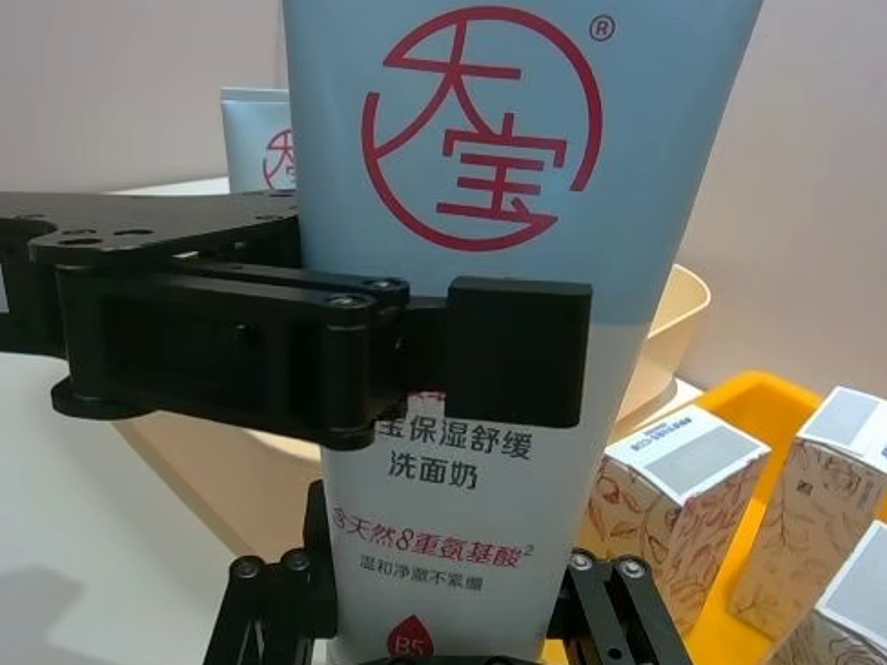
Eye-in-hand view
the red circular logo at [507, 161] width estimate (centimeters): 3.0
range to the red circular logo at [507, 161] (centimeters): 9.0
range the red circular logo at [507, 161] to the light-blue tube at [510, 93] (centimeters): 0.8
